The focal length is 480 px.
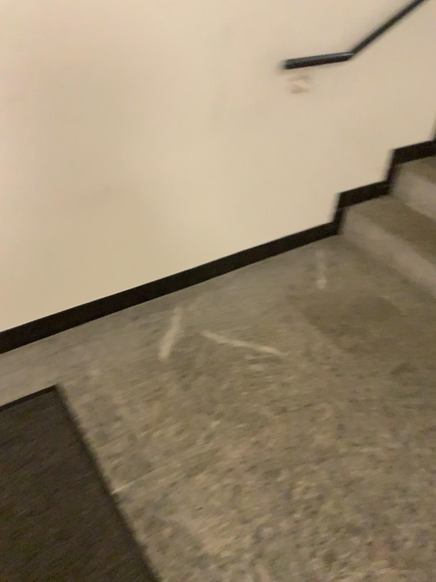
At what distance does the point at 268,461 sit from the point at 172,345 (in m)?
0.57

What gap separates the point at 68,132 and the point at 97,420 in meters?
0.90

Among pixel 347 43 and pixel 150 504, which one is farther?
pixel 347 43

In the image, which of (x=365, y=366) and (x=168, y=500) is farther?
(x=365, y=366)

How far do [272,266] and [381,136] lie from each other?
78 cm

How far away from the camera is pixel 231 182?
6.21 ft

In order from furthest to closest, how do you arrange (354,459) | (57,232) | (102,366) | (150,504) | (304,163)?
(304,163)
(102,366)
(57,232)
(354,459)
(150,504)

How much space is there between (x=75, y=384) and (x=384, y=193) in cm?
177

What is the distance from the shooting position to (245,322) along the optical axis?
1.93 metres

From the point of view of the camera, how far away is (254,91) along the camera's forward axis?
1.70 m

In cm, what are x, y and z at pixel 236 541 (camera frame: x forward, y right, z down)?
(127, 5, 68)

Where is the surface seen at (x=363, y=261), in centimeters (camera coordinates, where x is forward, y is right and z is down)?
(231, 71, -11)

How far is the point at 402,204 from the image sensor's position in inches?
95.0

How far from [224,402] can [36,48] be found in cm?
119

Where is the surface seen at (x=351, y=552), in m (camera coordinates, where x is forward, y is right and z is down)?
(1.26, 0.36, 0.70)

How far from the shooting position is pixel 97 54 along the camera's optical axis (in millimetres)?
1348

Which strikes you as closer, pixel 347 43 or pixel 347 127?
pixel 347 43

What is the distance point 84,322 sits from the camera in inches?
73.4

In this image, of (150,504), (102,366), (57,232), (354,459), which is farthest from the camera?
(102,366)

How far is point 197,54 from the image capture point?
1.51m

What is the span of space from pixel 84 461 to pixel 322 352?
3.06 feet

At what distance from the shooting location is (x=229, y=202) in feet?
6.39

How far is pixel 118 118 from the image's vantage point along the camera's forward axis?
4.89ft
